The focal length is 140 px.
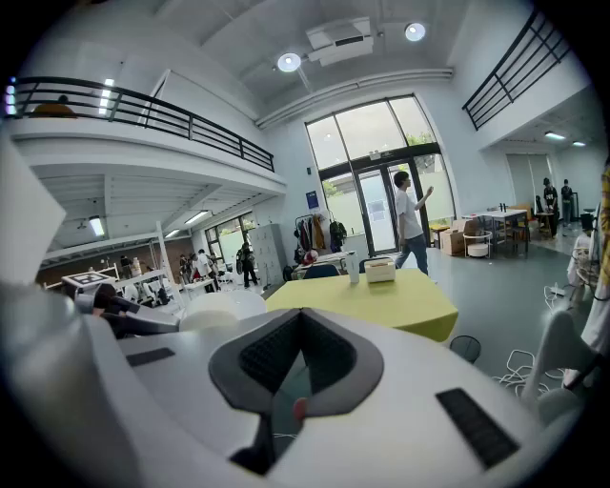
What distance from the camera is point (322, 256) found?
317.5 cm

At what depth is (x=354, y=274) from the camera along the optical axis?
3.370ft

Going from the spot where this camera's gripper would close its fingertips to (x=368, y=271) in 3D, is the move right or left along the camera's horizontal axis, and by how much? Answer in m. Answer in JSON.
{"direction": "right", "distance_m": 0.455}

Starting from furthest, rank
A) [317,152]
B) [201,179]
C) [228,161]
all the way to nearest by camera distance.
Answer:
[317,152] → [228,161] → [201,179]

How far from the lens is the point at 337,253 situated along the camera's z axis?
125.48 inches

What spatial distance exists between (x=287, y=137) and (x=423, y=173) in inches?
159.30

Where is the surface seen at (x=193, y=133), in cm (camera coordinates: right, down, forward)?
(-202.2, -197.6, 191.1)

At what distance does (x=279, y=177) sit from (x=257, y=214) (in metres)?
1.487

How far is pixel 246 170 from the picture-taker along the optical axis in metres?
2.707

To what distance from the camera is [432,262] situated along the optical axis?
2.351 meters

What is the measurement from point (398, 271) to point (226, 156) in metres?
3.041

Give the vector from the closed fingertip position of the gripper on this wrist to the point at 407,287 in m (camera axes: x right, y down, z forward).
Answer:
(0.649, 0.236, 0.650)

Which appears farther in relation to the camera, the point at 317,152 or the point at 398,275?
the point at 317,152

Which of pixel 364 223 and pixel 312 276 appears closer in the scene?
pixel 312 276

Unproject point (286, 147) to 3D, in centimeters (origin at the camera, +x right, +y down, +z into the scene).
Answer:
(-52.2, -285.9, 394.7)

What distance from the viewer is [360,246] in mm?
3421

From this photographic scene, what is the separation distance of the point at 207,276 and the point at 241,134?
4.019 meters

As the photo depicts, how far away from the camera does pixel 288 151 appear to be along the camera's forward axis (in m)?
3.945

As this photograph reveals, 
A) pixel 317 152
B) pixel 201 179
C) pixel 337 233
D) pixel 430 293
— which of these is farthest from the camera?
pixel 317 152

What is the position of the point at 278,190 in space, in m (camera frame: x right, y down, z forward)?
(-0.686, -1.406, 3.850)

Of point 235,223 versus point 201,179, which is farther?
point 235,223

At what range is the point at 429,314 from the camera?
1.588 feet

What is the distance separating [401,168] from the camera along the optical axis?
317.2cm

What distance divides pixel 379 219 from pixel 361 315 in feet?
11.687

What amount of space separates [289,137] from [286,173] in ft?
3.893

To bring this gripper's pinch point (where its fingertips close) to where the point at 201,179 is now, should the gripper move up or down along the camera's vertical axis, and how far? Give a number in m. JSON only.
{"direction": "up", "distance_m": 1.059}

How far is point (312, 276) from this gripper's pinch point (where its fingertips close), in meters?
1.335
